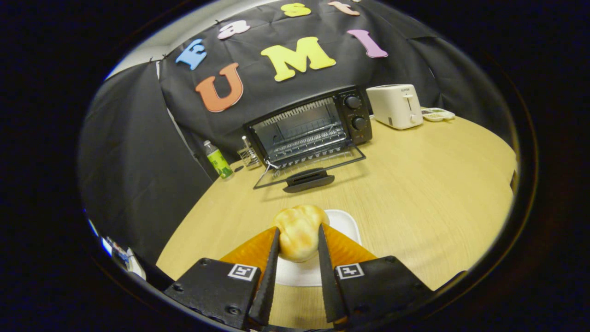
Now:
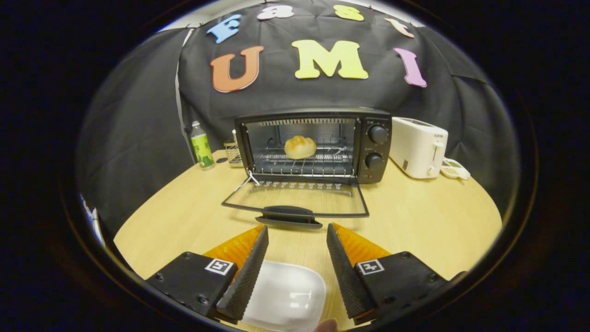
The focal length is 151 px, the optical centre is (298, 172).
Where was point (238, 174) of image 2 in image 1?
[257, 172]
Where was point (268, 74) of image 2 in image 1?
[252, 85]
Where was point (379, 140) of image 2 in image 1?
[354, 106]
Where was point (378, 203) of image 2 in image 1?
[377, 155]
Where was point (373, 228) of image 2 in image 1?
[379, 172]
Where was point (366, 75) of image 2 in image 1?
[333, 62]
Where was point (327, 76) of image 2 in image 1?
[302, 72]
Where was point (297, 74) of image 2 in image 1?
[276, 79]
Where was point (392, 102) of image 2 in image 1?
[365, 77]
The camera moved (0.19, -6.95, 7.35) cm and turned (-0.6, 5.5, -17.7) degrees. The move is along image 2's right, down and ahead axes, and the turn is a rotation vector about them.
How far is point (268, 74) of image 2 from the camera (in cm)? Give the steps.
Same point in image 1: (252, 85)
Lens distortion: too large to triangulate
Depth ≈ 55.4 cm
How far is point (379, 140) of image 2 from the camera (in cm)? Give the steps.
Same point in image 1: (354, 106)
Lens distortion: too large to triangulate
Depth ≈ 24.8 cm
